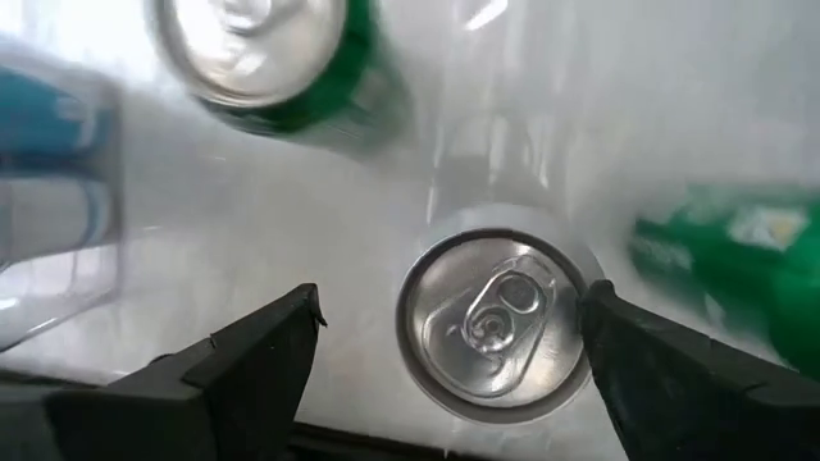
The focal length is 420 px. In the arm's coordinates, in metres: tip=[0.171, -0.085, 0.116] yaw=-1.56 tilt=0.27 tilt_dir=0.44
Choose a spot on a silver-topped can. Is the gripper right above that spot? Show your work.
Silver-topped can: pixel (493, 320)
Spot straight below the gripper: (451, 302)
Gap right in the image ≈ 0.011 m
Gap up in the image ≈ -0.005 m
Image right, in the arm's axes = (cos(yaw), sin(yaw)) = (cos(-1.56), sin(-1.56)) = (0.011, -1.000)
Image up, in the arm's axes = (-sin(yaw), cos(yaw)) = (1.000, 0.011)
Move = gap right * image right + gap up * image up = 0.011 * (0.011, -1.000) + (-0.005) * (1.000, 0.011) = (-0.005, -0.011) m
Target = tip + move = (0.171, -0.085) + (-0.005, -0.011) = (0.166, -0.096) m
Distance to move = sqrt((-0.005)^2 + (-0.011)^2) = 0.012 m
Lined up (within 0.02 m)? 0.012 < 0.02, so yes
